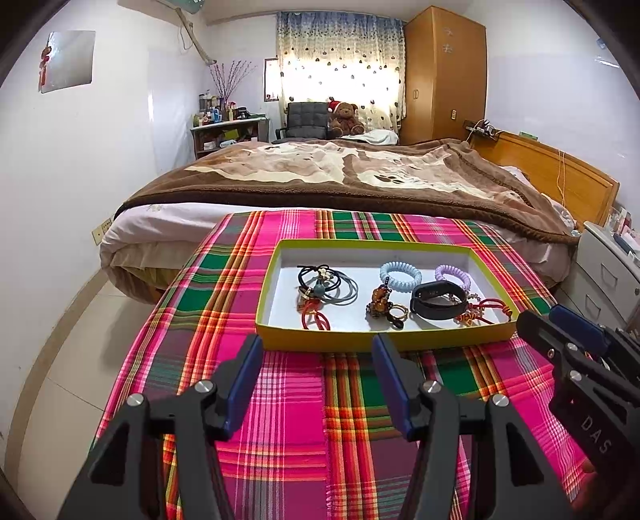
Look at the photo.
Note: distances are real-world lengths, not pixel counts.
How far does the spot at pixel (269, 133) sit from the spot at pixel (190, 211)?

~2275 mm

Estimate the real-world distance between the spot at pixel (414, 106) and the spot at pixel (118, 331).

~2832 mm

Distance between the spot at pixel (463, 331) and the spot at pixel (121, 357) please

~1074 mm

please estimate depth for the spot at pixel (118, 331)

~799 mm

